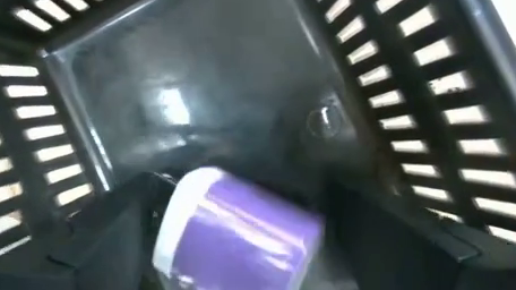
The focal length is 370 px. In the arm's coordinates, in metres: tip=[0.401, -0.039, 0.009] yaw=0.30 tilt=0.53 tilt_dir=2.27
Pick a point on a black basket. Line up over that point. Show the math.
Black basket: pixel (254, 50)
Where the gripper would land: (257, 192)
Gap right in the image ~ -0.001 m
Gap up in the image ~ 0.048 m
Image right, in the arm's axes = (cos(yaw), sin(yaw)) = (cos(0.30), sin(0.30)) = (0.955, 0.296)
Image up, in the arm's axes = (-sin(yaw), cos(yaw)) = (-0.296, 0.955)
Move = gap right * image right + gap up * image up = -0.001 * (0.955, 0.296) + 0.048 * (-0.296, 0.955) = (-0.015, 0.046) m
New position = tip + move = (0.401, -0.039) + (-0.015, 0.046) = (0.386, 0.007) m
Distance to move = sqrt((-0.015)**2 + 0.046**2) = 0.048 m
Already lined up (within 0.02 m)? 0.048 >= 0.02, so no
